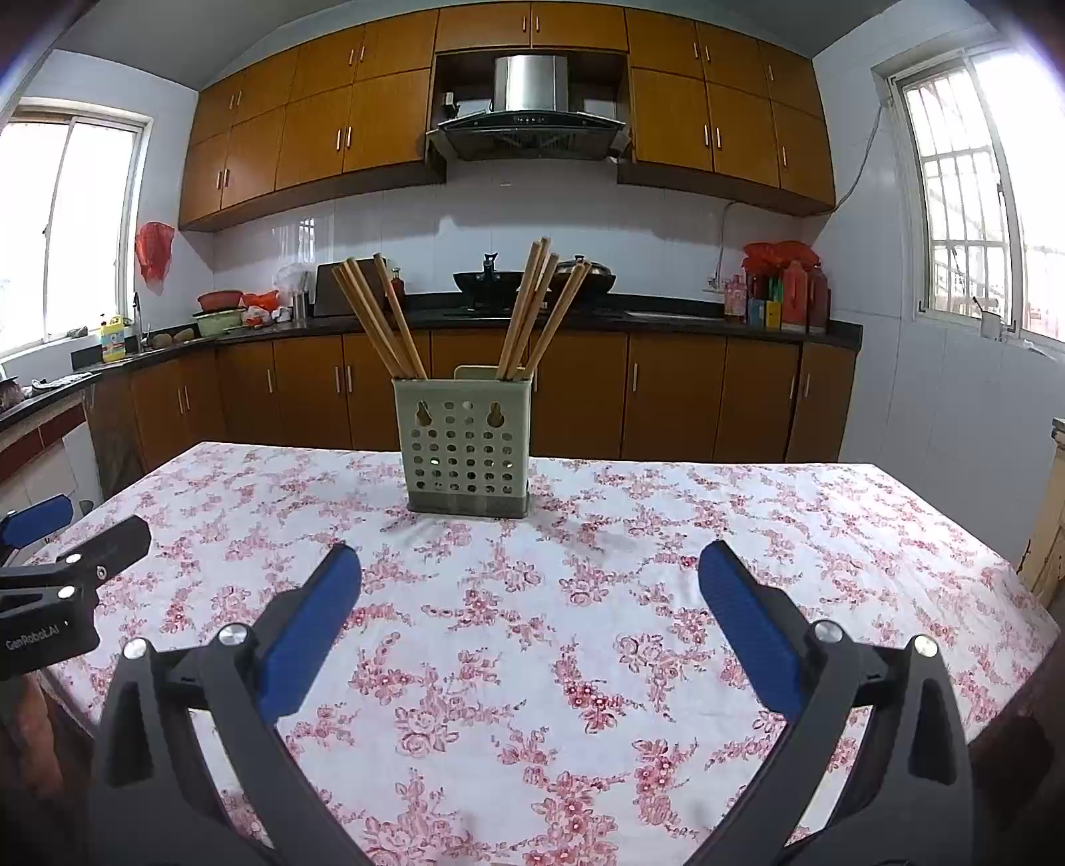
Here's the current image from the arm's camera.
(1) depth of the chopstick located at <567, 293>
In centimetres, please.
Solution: 31.9 cm
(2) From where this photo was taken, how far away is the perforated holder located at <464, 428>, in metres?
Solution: 0.389 m
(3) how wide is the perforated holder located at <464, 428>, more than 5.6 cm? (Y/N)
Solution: Y
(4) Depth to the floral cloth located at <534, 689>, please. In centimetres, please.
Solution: 21.8 cm
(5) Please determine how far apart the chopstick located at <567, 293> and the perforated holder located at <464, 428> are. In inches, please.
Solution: 6.3 in
